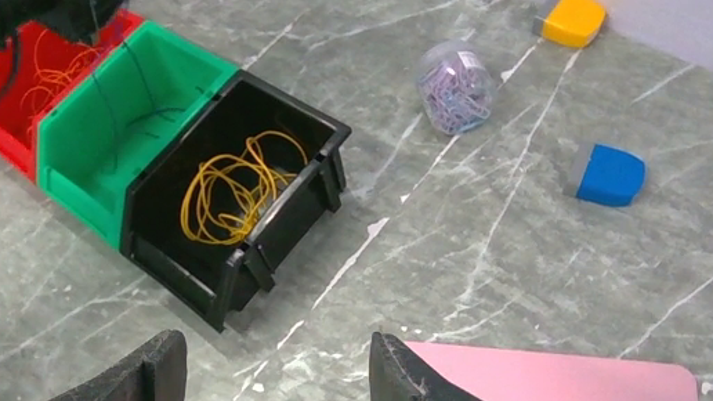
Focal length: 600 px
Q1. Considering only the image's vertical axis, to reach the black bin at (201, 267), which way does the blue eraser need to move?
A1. down

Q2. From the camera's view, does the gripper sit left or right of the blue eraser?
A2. left

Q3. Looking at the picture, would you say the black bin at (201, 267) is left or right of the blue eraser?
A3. left

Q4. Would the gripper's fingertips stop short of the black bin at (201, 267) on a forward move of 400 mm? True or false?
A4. false

